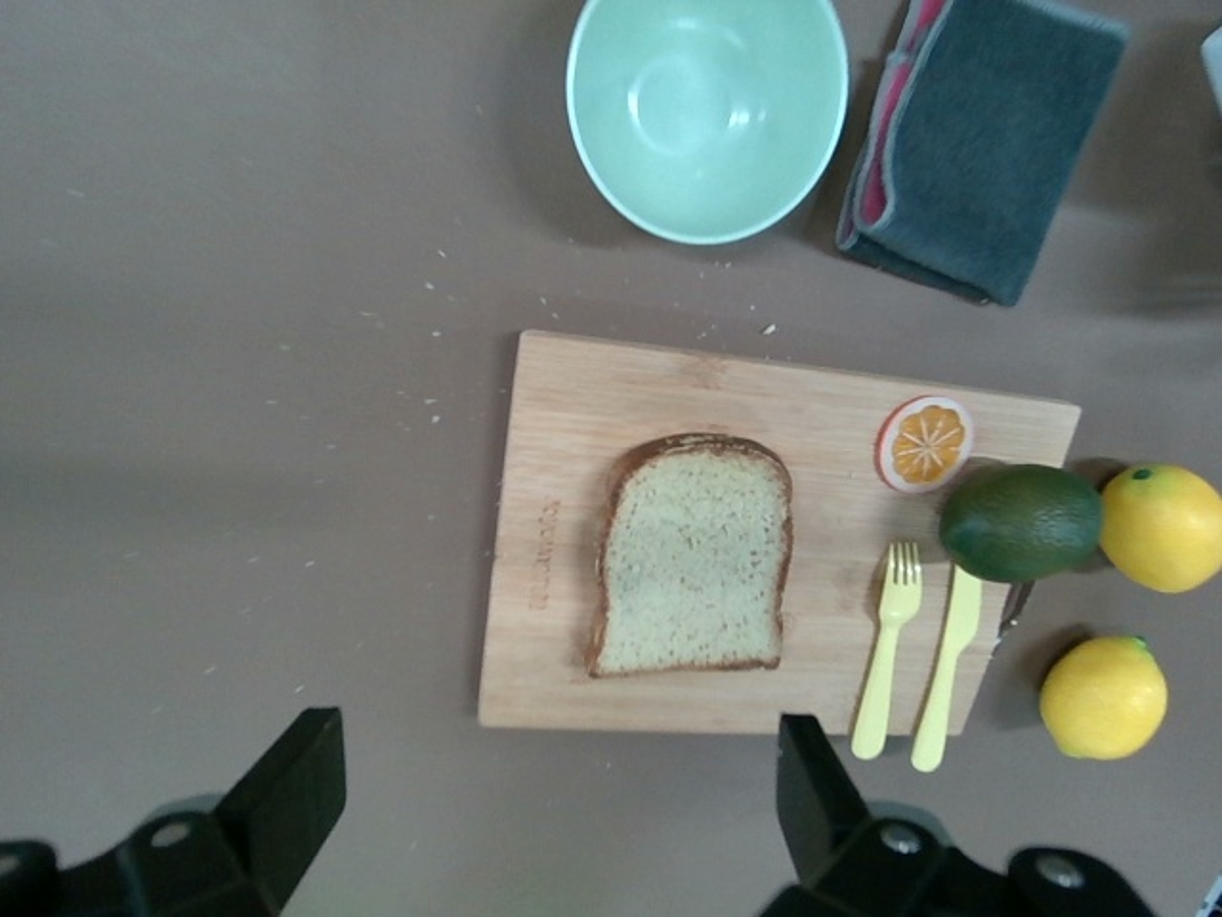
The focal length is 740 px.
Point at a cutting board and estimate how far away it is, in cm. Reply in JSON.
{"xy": [592, 400], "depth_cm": 38.6}
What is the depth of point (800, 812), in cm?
12.9
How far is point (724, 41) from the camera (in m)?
0.332
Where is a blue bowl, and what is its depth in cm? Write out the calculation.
Pixel: (707, 104)
Endpoints: (569, 122), (842, 122)
Apparent span = 842 − 569 = 273 px
Physical span ≈ 11.7 cm
Depth = focal length × physical span / apparent span = 740 × 11.7 / 273 = 31.7 cm
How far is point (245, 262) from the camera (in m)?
0.350
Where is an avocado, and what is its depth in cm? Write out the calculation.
Pixel: (1020, 524)
Endpoints: (1020, 465), (1020, 581)
Apparent span = 581 − 465 = 116 px
Physical span ≈ 6.3 cm
Depth = focal length × physical span / apparent span = 740 × 6.3 / 116 = 40.2 cm
